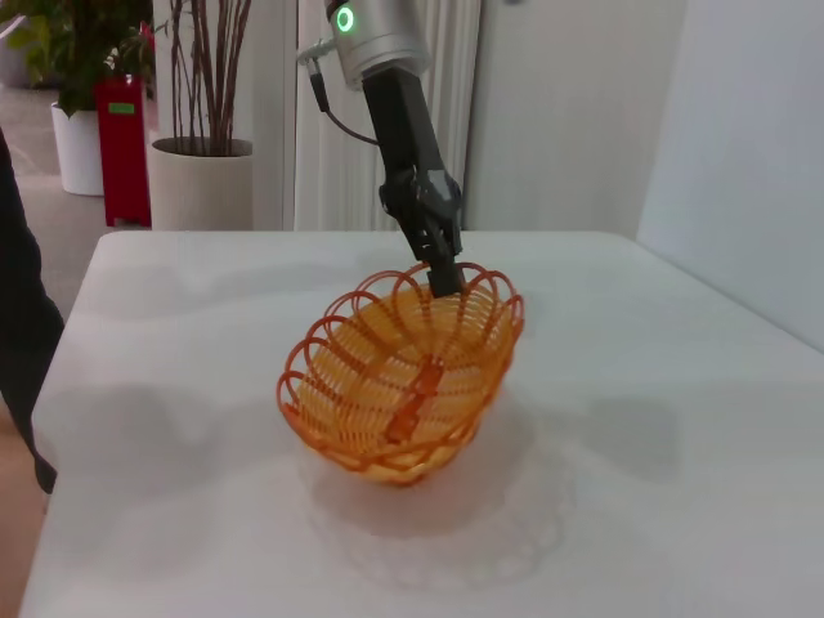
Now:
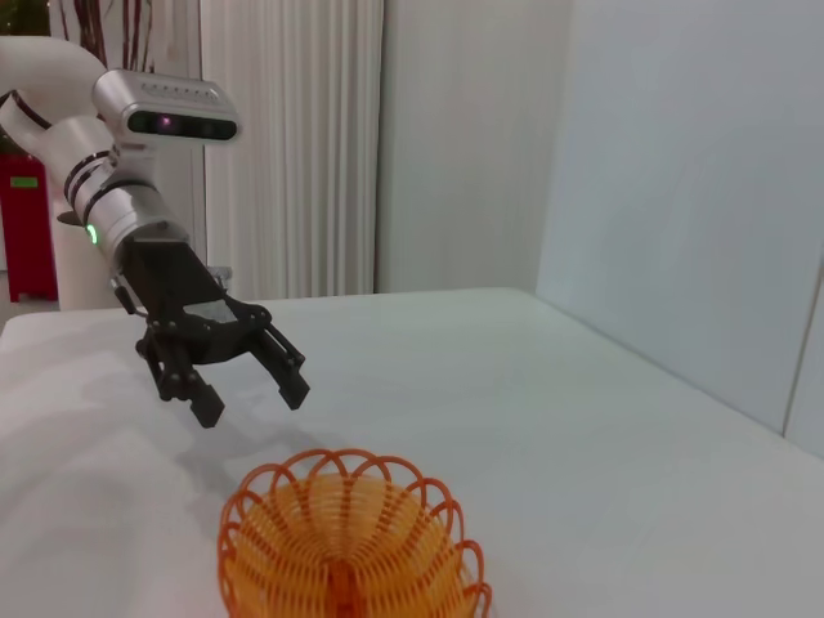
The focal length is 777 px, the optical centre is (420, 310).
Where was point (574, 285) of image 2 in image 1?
[679, 230]
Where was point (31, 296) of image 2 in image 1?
[126, 221]
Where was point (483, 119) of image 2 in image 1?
[589, 49]
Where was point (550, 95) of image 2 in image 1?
[667, 23]
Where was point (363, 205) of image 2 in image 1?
[453, 141]
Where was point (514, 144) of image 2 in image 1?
[622, 77]
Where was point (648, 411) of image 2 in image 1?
[757, 366]
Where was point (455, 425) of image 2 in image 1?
[546, 367]
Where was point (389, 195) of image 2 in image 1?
[481, 131]
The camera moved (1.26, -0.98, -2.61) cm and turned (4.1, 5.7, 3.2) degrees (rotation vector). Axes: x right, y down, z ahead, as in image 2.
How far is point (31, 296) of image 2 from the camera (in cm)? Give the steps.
Match in image 1: (126, 221)
Lens distortion: small
Without the rotation = (126, 221) rotated by (-4.1, -5.7, -3.2) degrees = (32, 294)
Parallax in y = 294 - 296 = -2 px, too small to triangulate
Estimated depth ≈ 298.1 cm
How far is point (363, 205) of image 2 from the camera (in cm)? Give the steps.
Match in image 1: (453, 141)
Lens distortion: small
Without the rotation = (453, 141) rotated by (-4.1, -5.7, -3.2) degrees = (368, 199)
Parallax in y = 199 - 205 = -6 px, too small to triangulate
Estimated depth ≈ 165.3 cm
